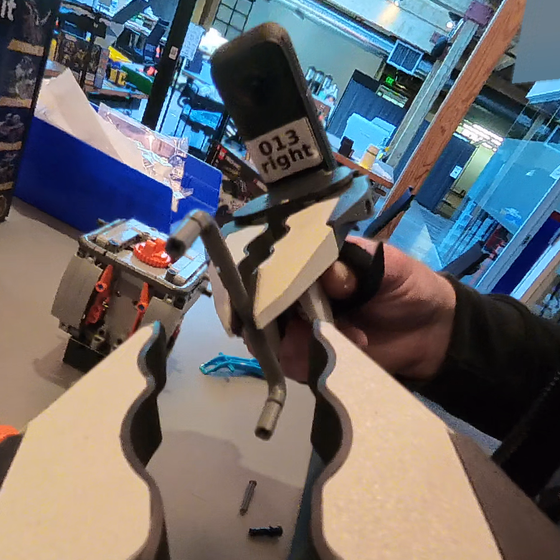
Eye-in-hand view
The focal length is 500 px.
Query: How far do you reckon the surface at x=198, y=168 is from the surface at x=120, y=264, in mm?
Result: The distance is about 447 millimetres.
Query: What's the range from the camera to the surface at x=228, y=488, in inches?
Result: The surface at x=228, y=488 sits about 13.7 inches away.
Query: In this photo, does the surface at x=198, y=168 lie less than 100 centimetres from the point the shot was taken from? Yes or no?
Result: yes
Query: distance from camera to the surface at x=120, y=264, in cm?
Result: Close to 35.8 centimetres.
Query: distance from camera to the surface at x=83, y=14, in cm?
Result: Somewhere near 286.9 centimetres.
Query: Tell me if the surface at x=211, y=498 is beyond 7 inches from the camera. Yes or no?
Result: yes
